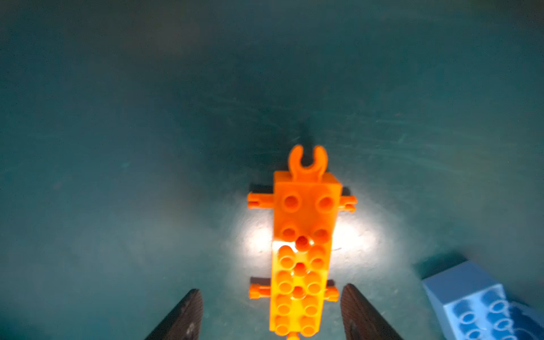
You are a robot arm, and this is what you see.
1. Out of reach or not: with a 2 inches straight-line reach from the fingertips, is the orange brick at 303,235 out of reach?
no
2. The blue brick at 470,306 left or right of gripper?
right
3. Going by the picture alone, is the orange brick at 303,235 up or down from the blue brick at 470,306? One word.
up
